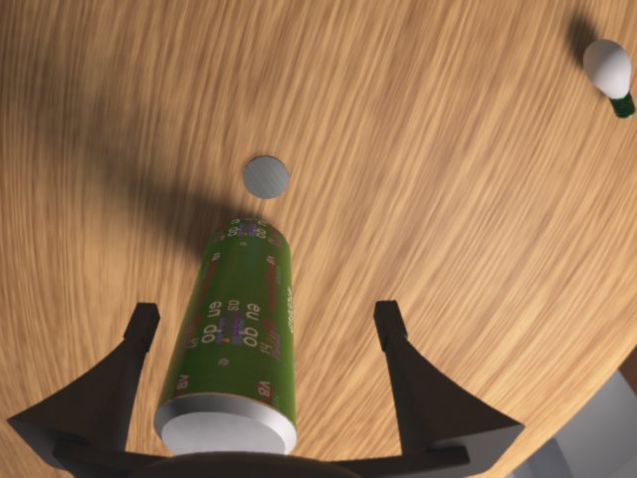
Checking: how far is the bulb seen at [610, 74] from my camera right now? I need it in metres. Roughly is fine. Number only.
0.16
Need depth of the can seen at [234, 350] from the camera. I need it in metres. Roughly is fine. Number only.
0.13
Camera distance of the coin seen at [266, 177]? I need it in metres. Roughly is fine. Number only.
0.21
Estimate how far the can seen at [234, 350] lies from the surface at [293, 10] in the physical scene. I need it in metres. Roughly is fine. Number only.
0.16
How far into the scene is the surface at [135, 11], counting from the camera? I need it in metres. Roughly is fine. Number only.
0.16
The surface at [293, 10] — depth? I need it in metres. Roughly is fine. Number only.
0.17
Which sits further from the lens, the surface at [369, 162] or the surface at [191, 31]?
surface at [369, 162]
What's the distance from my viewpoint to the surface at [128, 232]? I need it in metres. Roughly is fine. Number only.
0.22
